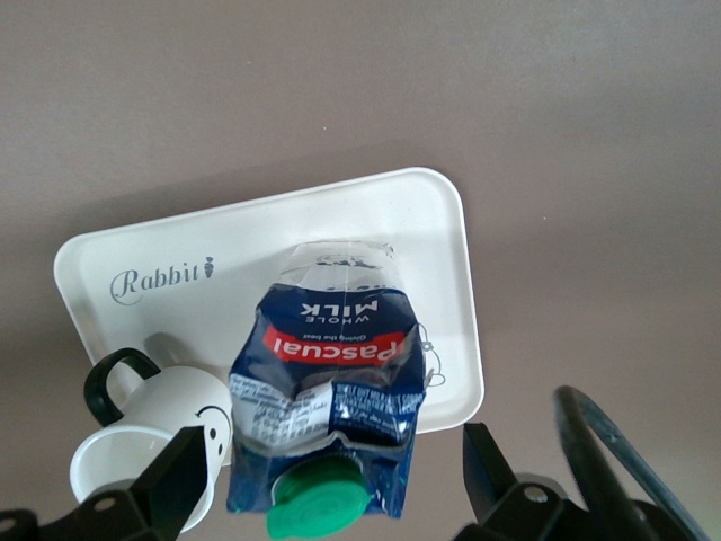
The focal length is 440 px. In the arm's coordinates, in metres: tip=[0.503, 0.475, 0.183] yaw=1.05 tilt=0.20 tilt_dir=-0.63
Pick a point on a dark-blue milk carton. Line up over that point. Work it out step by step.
Dark-blue milk carton: at (331, 360)
Going straight down, the gripper lands at: (334, 431)
Offset right in the picture ~ -0.002 m
Offset up in the picture ~ 0.027 m
Picture right, in the arm's axes = (cos(yaw), sin(yaw)) = (cos(1.05), sin(1.05)) = (0.498, 0.867)
Picture up, in the arm's axes = (-sin(yaw), cos(yaw)) = (-0.867, 0.498)
Move = offset right * picture right + offset up * picture up = -0.002 * (0.498, 0.867) + 0.027 * (-0.867, 0.498) = (-0.024, 0.012) m
Goal = tip + move = (0.503, 0.475) + (-0.024, 0.012) = (0.479, 0.487) m
Length of the move = sqrt((-0.024)**2 + 0.012**2) = 0.027 m
Lined up before the move (within 0.02 m)? 0.027 >= 0.02, so no
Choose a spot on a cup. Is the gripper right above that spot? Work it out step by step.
Cup: at (157, 433)
Going straight down, the gripper lands at: (334, 431)
Offset right in the picture ~ -0.123 m
Offset up in the picture ~ -0.075 m
Picture right, in the arm's axes = (cos(yaw), sin(yaw)) = (cos(1.05), sin(1.05)) = (0.498, 0.867)
Picture up, in the arm's axes = (-sin(yaw), cos(yaw)) = (-0.867, 0.498)
Move = offset right * picture right + offset up * picture up = -0.123 * (0.498, 0.867) + (-0.075) * (-0.867, 0.498) = (0.004, -0.144) m
Goal = tip + move = (0.503, 0.475) + (0.004, -0.144) = (0.507, 0.331) m
Length of the move = sqrt(0.004**2 + (-0.144)**2) = 0.144 m
Lined up (within 0.02 m)? 0.144 >= 0.02, so no
